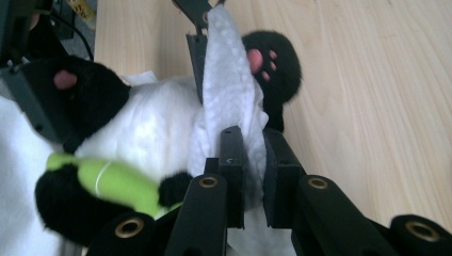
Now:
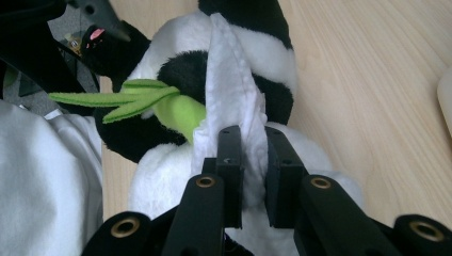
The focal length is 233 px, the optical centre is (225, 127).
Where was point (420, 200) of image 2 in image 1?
out of view
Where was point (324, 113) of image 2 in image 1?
[335, 171]
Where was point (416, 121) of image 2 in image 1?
[432, 200]
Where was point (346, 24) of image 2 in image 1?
[380, 65]
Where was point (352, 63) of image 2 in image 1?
[376, 116]
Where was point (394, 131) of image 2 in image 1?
[407, 207]
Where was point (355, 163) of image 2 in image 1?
hidden
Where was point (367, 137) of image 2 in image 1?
[376, 208]
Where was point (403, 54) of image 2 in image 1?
[435, 117]
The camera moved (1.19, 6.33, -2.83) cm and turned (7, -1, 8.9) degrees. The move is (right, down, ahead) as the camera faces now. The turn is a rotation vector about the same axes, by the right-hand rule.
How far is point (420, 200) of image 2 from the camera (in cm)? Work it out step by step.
Match in image 1: out of view, so can't triangulate
Estimated depth ~ 19.0 cm
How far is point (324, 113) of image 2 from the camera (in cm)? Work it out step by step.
Match in image 1: (335, 171)
Lens distortion: small
Corrected for the turn = (335, 171) rotated by (-7, 1, -8.9) degrees = (351, 183)
Parallax in y = 183 - 113 = 70 px
Pixels from centre = 183 - 127 = 56 px
Depth = (focal length * move down - pixels from centre * move ahead) / parallax = (233 * 6.33 - 56 * (-2.83)) / 70 = (1474.89 - (-158.48)) / 70 = 1633.37 / 70 = 23.3 cm
